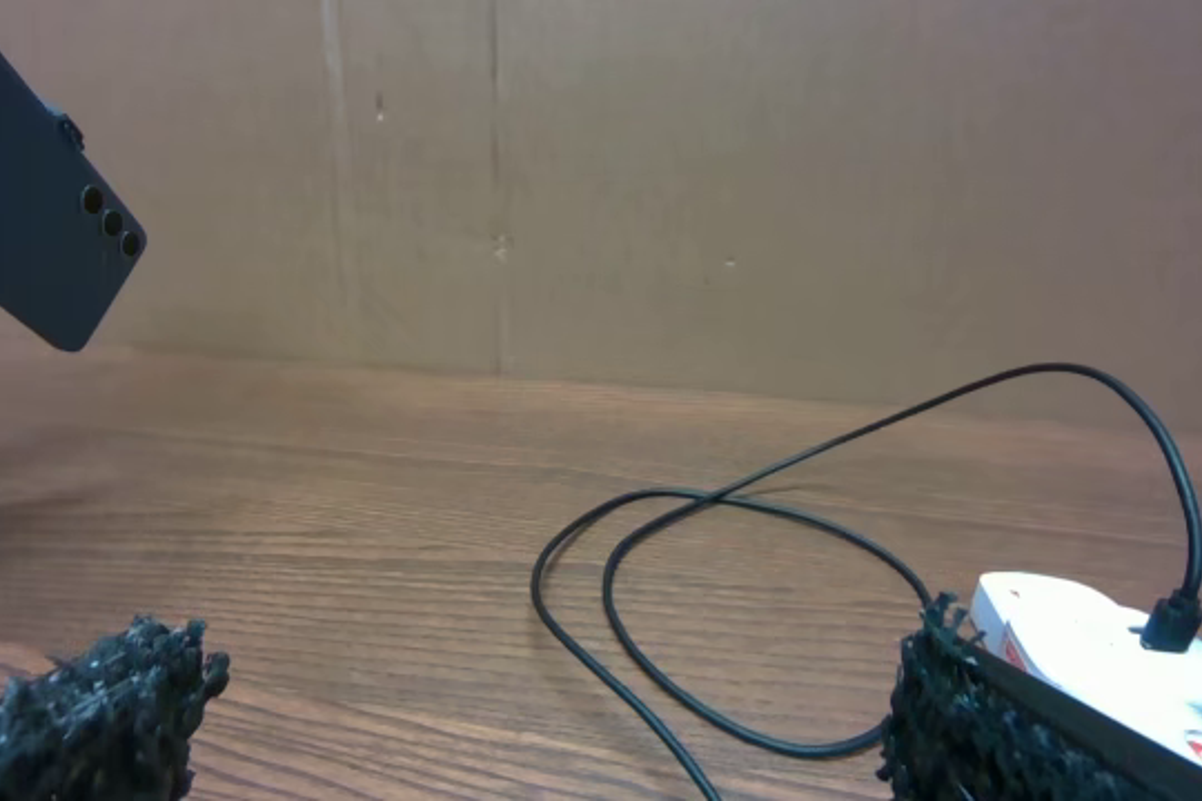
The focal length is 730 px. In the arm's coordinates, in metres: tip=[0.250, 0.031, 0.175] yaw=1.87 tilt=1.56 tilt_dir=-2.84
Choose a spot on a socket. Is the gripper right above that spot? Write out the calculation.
Socket: pixel (1096, 646)
Where the gripper would land: below the picture
Gap right in the picture: about 0.208 m
Gap up in the picture: about 0.139 m
Picture right, in the arm's axes = (cos(yaw), sin(yaw)) = (cos(1.87), sin(1.87)) = (-0.295, 0.956)
Picture up, in the arm's axes = (-sin(yaw), cos(yaw)) = (-0.956, -0.295)
Move = gap right * picture right + gap up * picture up = 0.208 * (-0.295, 0.956) + 0.139 * (-0.956, -0.295) = (-0.194, 0.158) m
Goal = tip + move = (0.250, 0.031) + (-0.194, 0.158) = (0.056, 0.189) m
Distance to move = sqrt((-0.194)^2 + 0.158^2) = 0.250 m
Lined up (within 0.02 m)? 0.250 >= 0.02, so no
